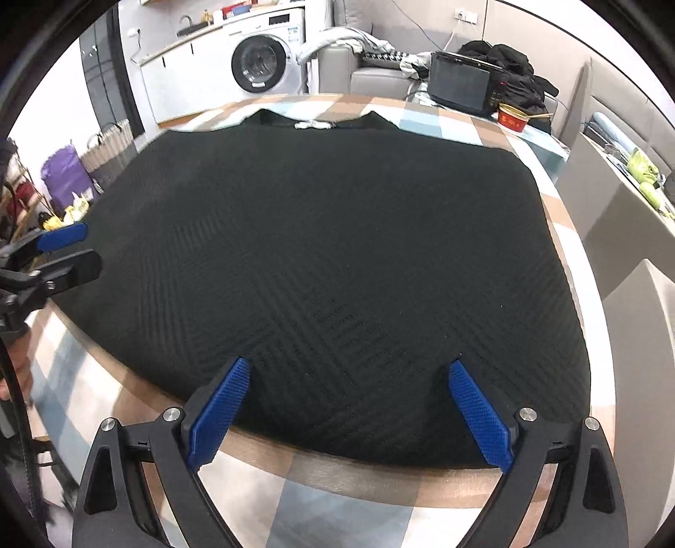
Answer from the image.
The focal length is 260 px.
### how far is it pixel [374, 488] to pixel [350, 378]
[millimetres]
roughly 62 mm

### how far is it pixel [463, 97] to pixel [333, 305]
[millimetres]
roughly 1025 mm

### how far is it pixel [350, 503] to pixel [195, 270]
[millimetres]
roughly 175 mm

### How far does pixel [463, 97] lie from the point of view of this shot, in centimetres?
Estimated at 70.2 cm.

